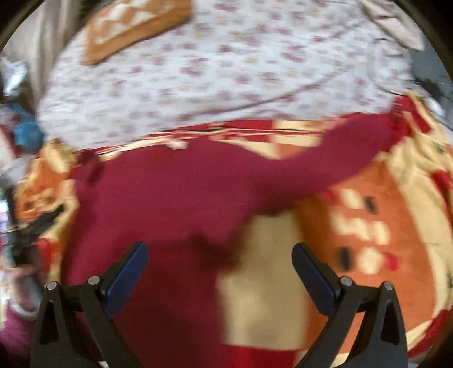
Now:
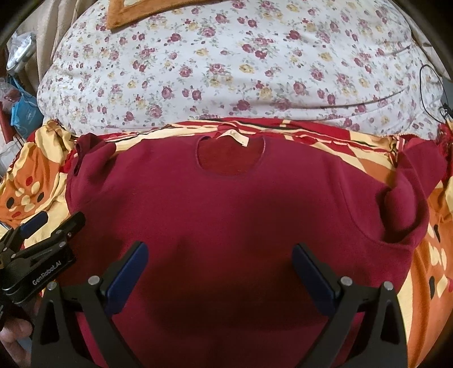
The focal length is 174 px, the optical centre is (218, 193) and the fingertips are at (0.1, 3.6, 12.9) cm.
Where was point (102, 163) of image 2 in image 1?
[95, 173]
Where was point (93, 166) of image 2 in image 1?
[89, 174]
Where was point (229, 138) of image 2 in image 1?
[173, 145]
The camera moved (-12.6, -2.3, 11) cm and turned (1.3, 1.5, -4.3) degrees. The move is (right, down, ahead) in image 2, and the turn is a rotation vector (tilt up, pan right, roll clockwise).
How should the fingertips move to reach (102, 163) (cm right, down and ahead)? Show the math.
In image 1: (95, 173)
Lens distortion: too large to triangulate
Depth ≈ 24.3 cm
Right of the camera ≈ -19.8 cm
Down from the camera ≈ -5.0 cm
Offset = (right, down, depth) − fingertips = (-19.8, -5.0, 24.3) − (0.1, 3.6, 12.9) = (-19.9, -8.6, 11.4) cm
Would closing now pinch that exact spot? no
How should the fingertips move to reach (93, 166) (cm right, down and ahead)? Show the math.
In image 1: (89, 174)
Lens distortion: too large to triangulate
Depth ≈ 22.6 cm
Right of the camera ≈ -20.2 cm
Down from the camera ≈ -4.4 cm
Offset = (right, down, depth) − fingertips = (-20.2, -4.4, 22.6) − (0.1, 3.6, 12.9) = (-20.3, -8.0, 9.7) cm
Would closing now pinch that exact spot? no
